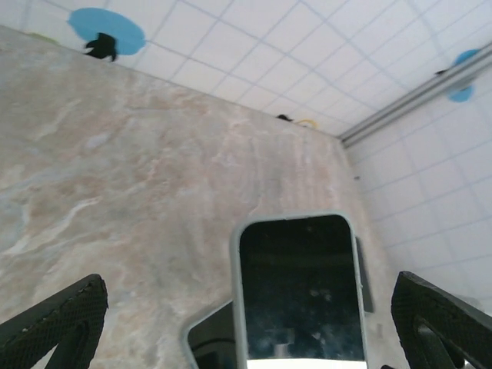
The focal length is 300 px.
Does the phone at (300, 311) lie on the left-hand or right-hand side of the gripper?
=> right
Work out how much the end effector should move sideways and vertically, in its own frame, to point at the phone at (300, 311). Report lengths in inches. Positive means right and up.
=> (1.1, -2.3)
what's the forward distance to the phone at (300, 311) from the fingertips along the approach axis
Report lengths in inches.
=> 1.6
